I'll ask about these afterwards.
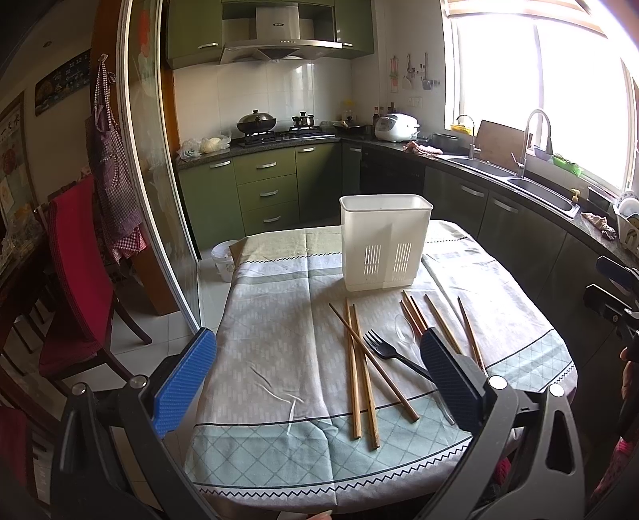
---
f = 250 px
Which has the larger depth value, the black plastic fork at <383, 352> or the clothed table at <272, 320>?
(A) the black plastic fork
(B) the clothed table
B
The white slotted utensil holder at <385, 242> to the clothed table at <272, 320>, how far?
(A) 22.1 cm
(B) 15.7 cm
A
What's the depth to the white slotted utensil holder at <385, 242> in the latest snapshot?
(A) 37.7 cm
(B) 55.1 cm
A
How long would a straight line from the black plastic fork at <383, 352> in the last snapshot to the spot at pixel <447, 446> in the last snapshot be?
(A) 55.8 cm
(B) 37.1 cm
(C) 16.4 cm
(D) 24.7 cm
C
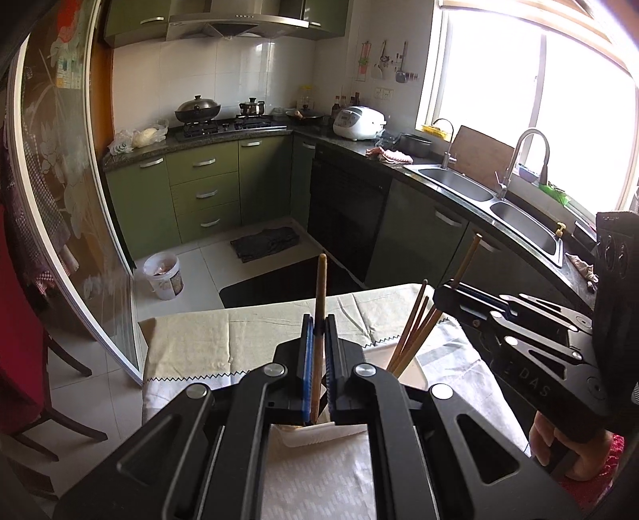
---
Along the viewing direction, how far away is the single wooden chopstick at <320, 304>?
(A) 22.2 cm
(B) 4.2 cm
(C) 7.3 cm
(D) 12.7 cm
D
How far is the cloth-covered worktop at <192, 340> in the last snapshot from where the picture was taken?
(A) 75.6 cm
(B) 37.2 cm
B
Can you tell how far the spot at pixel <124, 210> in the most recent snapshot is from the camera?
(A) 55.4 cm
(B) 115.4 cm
B
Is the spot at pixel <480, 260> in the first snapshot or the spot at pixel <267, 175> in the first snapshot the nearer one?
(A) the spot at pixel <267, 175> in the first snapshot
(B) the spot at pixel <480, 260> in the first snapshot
B
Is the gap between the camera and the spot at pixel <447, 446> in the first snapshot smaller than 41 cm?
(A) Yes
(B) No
A
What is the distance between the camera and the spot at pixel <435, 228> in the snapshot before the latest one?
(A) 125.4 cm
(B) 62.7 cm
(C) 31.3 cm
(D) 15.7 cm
B
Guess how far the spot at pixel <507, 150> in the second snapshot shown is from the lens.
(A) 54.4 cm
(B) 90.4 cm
B
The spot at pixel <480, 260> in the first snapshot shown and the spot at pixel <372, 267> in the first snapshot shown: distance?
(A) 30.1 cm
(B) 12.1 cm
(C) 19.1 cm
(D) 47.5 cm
A
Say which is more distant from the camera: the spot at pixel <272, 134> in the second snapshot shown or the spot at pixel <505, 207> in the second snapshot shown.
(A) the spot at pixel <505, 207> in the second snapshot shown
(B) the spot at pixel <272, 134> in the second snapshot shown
B
